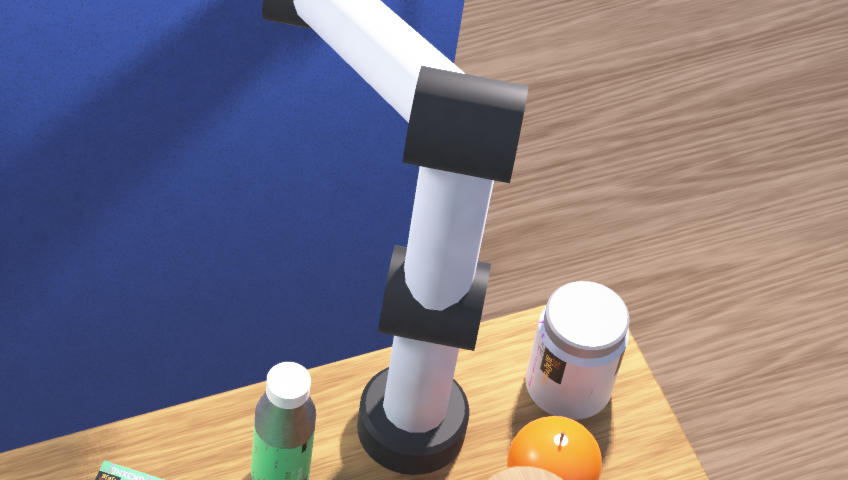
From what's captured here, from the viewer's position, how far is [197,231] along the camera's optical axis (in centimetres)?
201.2

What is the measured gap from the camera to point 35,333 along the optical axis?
6.696ft

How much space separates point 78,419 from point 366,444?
26.47 inches

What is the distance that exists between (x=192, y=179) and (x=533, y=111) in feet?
2.515

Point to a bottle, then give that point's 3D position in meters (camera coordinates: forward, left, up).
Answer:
[284,426], at (1.484, 0.096, -0.128)

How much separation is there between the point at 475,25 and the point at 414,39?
1.306 m

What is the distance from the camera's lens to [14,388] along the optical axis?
6.887 feet

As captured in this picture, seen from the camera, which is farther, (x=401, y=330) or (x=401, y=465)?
(x=401, y=465)

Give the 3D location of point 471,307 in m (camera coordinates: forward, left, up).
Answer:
(1.449, -0.032, -0.045)

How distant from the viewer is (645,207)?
8.370 ft

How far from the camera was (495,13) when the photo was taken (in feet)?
8.918

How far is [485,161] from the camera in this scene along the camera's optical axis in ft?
4.285

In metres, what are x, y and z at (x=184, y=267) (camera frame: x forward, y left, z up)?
(2.049, 0.228, -0.026)

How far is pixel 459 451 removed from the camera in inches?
63.12

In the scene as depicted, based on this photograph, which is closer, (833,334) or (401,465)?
(401,465)

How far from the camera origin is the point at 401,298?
57.11 inches

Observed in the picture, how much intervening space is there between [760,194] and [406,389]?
3.735 feet

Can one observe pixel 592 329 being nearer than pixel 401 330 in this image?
No
